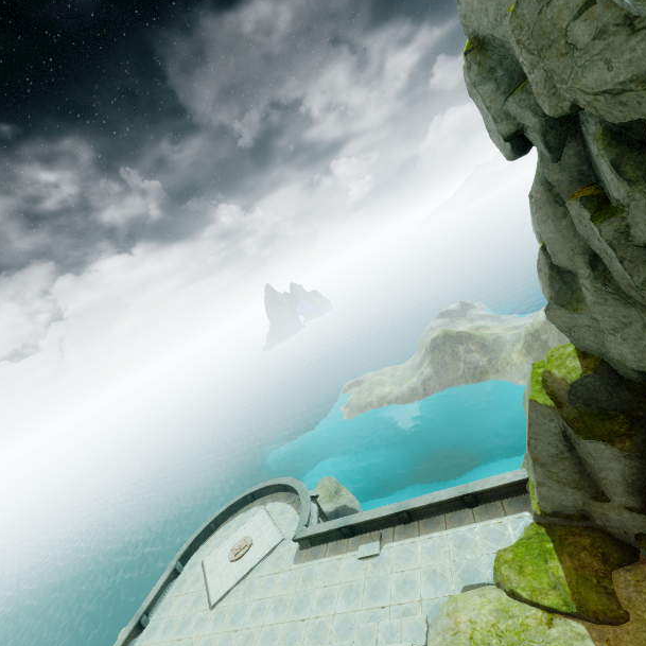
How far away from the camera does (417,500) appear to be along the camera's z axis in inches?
751

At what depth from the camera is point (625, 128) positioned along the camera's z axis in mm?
6716

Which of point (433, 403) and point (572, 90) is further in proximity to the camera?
point (433, 403)

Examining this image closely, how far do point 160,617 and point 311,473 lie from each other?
3018 centimetres

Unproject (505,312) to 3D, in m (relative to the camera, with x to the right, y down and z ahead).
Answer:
(41.23, -2.44, 77.06)

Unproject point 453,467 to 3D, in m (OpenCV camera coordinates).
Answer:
(16.77, 18.53, 44.13)

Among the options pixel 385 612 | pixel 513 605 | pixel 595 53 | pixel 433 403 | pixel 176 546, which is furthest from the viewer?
pixel 176 546

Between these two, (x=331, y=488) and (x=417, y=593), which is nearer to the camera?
(x=417, y=593)

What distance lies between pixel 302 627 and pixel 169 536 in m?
79.4

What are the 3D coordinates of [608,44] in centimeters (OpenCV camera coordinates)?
(402, -393, 475)

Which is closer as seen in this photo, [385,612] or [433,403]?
[385,612]

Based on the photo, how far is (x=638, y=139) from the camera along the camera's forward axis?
6675mm

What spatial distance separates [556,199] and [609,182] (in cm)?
251

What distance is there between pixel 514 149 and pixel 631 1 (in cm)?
814

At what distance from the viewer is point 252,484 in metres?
68.6

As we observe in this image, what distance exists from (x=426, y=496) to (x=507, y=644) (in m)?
7.41

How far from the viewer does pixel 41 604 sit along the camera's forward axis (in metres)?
74.9

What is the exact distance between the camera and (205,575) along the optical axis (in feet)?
79.5

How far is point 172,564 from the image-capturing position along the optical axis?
26224mm

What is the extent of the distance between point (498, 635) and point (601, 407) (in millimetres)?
8810

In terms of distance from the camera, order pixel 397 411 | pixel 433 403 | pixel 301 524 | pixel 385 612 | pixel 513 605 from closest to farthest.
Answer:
pixel 513 605, pixel 385 612, pixel 301 524, pixel 433 403, pixel 397 411

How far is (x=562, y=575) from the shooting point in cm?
1223

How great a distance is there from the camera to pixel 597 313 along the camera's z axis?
34.0 feet
